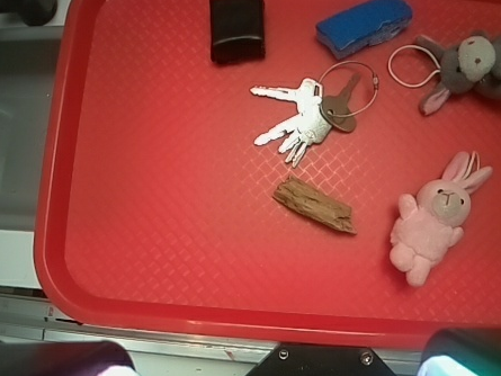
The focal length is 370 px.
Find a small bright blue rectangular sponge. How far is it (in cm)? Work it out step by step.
Location: (364, 21)
Endpoints: (321, 43), (409, 7)
Size in the image = √((409 - 321)² + (43 - 7)²) = 95 px
True size ≈ 7.4 cm
Distance from the camera = focal length · true size / size in the image = 370 · 7.4 / 95 = 28.8 cm
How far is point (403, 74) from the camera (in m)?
0.289
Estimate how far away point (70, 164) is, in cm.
28.8
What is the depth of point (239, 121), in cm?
28.9
